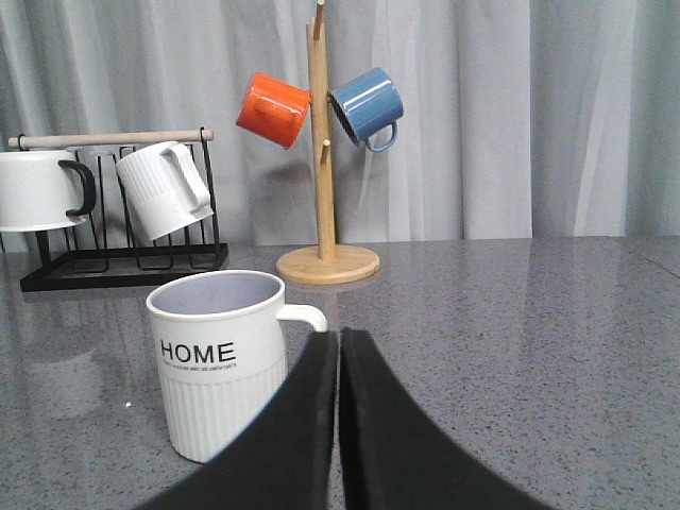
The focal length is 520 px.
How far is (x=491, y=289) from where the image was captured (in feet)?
1.911

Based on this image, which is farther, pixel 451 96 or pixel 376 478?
pixel 451 96

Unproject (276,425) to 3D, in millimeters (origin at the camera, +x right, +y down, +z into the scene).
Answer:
(-9, 26, 75)

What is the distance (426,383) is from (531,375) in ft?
0.267

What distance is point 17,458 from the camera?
12.77 inches

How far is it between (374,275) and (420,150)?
229mm

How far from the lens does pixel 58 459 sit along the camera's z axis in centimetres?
32.2

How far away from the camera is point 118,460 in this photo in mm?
321

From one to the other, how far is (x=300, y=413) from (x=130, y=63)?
0.804m

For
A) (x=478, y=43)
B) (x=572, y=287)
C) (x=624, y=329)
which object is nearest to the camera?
(x=624, y=329)

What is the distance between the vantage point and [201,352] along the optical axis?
289 mm

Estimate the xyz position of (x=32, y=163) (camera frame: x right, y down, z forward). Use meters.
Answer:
(-0.350, -0.091, 0.607)

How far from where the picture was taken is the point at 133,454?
1.069 ft

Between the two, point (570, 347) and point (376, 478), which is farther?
point (570, 347)

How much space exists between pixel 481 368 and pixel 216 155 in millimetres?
539

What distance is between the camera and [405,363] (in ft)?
1.393

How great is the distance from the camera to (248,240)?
2.733ft

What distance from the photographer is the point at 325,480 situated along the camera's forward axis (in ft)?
0.211

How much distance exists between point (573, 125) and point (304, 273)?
430 millimetres

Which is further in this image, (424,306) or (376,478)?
(424,306)

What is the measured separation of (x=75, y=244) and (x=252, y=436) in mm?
774

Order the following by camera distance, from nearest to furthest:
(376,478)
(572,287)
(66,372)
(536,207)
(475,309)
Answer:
1. (376,478)
2. (66,372)
3. (475,309)
4. (572,287)
5. (536,207)

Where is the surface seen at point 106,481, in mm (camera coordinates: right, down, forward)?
(-131, 137, 302)
